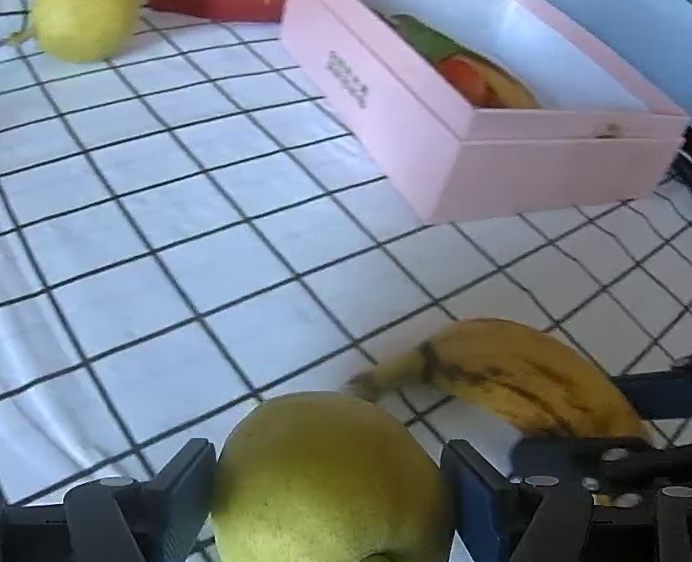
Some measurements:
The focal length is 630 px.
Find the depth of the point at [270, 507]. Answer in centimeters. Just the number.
11
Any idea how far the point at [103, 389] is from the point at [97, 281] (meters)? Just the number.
0.05
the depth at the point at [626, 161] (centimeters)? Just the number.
35
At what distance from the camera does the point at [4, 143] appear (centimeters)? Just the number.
27
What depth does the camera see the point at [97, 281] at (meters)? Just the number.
0.23
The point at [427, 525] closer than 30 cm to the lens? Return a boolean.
True
